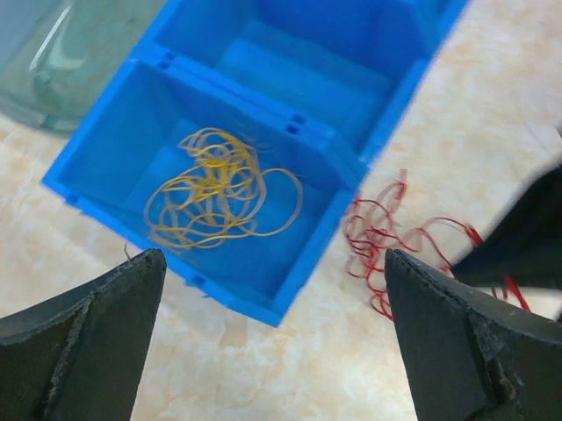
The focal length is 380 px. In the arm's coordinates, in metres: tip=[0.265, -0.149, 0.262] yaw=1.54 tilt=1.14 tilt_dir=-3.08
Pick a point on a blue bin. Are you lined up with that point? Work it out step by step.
Blue bin: at (120, 157)
Where the gripper would land if it went straight down: (322, 292)
Offset right in the image: about -0.197 m
Offset up in the image: about 0.132 m
Image right, in the arm's axes = (cos(yaw), sin(yaw)) = (cos(1.54), sin(1.54)) = (0.031, 1.000)
Image up, in the arm's axes = (-sin(yaw), cos(yaw)) = (-1.000, 0.031)
Move = offset right * image right + offset up * image up = -0.197 * (0.031, 1.000) + 0.132 * (-1.000, 0.031) = (-0.138, -0.193) m
Goal = tip + move = (0.265, -0.149) + (-0.138, -0.193) = (0.127, -0.342) m
Length of the move = sqrt((-0.138)^2 + (-0.193)^2) = 0.237 m
Lined up (within 0.02 m)? 0.237 >= 0.02, so no
